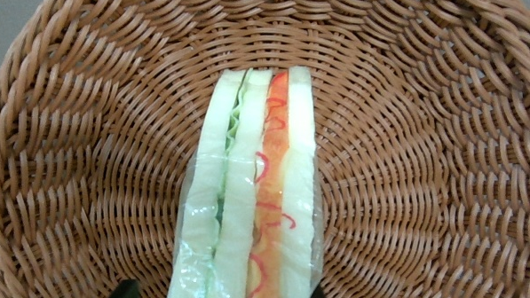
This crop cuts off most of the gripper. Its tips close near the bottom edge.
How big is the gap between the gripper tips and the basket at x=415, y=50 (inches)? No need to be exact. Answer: That's about 6 inches.
